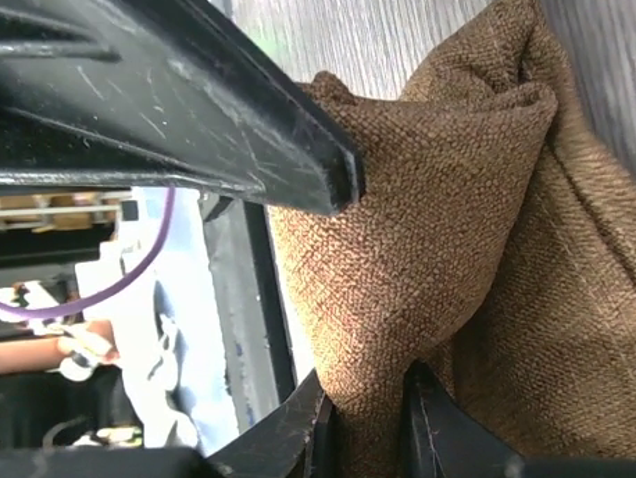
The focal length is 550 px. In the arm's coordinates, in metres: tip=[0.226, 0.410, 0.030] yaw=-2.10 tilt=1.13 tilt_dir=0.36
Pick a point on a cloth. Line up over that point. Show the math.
Cloth: pixel (560, 243)
Going straight down, the gripper lands at: (432, 360)
Gap right in the image ~ 0.047 m
Gap up in the image ~ 0.041 m
Image right, in the arm's axes = (cos(yaw), sin(yaw)) = (cos(-2.10), sin(-2.10)) = (-0.505, -0.863)
Image up, in the arm's axes = (-sin(yaw), cos(yaw)) = (0.863, -0.505)
Move = gap right * image right + gap up * image up = 0.047 * (-0.505, -0.863) + 0.041 * (0.863, -0.505) = (0.012, -0.061) m
New position = tip + move = (0.226, 0.410) + (0.012, -0.061) = (0.238, 0.349) m
Distance to move = sqrt(0.012**2 + (-0.061)**2) = 0.062 m
Lined up before moving (within 0.02 m)? 0.062 >= 0.02, so no
